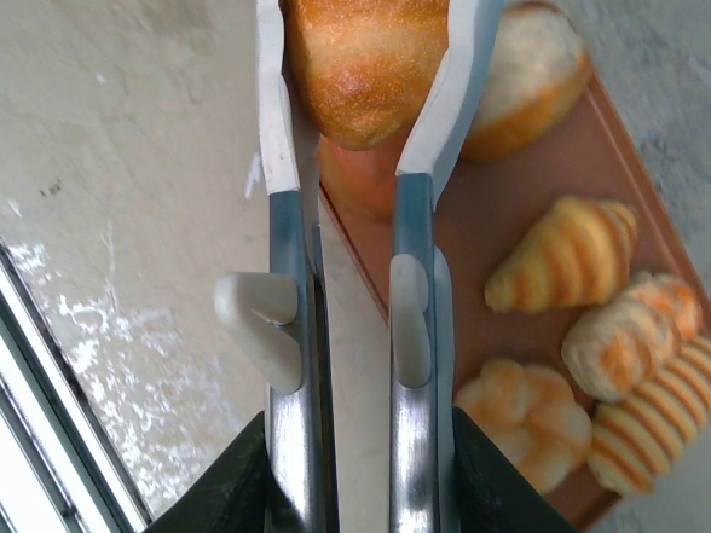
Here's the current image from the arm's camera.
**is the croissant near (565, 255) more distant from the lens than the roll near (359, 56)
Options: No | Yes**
Yes

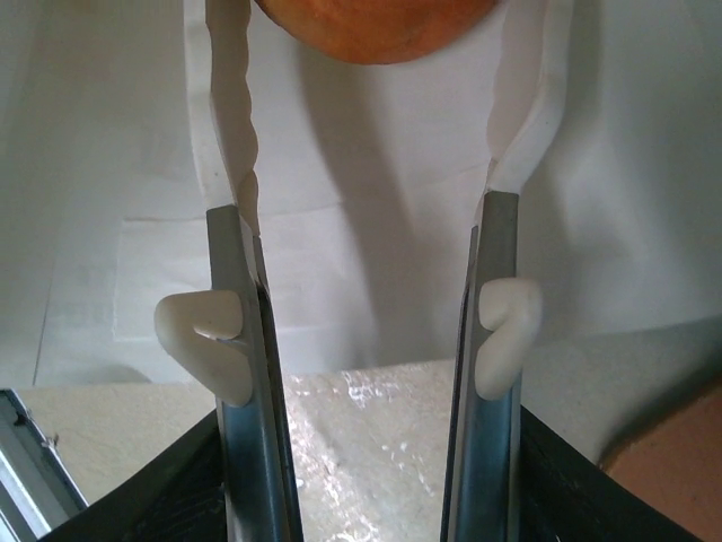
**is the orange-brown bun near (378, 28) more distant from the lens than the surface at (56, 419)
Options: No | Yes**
No

